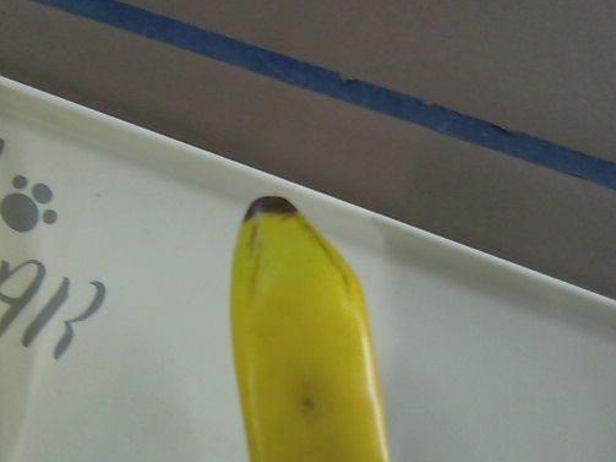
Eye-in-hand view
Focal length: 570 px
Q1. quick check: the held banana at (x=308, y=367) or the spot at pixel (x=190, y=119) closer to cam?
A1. held banana at (x=308, y=367)

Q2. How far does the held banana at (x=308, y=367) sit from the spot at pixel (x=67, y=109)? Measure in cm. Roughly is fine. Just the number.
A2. 13

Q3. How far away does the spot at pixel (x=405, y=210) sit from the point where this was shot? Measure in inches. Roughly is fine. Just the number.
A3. 8

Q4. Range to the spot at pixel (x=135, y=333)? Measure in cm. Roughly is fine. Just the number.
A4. 20

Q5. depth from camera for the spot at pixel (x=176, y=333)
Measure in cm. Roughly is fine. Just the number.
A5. 20

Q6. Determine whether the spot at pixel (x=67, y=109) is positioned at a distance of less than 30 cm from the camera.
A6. Yes

